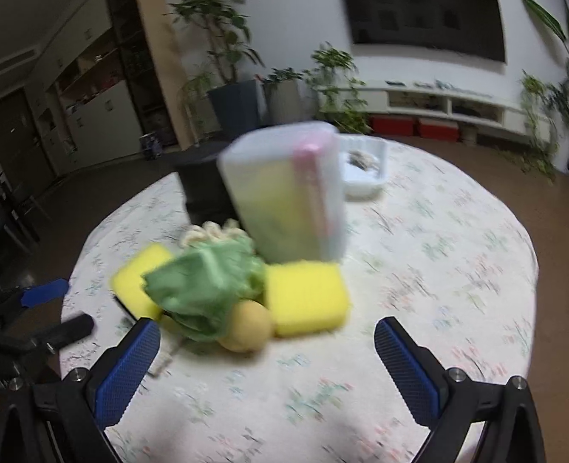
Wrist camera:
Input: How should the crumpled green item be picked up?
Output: Pinch a raised fold gently
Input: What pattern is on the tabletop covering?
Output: Small floral sprigs
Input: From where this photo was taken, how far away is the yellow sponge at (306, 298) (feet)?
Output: 0.6 ft
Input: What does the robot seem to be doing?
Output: Picking up or sorting tabletop items
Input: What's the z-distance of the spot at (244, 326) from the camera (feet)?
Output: 0.5 ft
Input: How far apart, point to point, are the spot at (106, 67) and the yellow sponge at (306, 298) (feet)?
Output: 11.6 ft
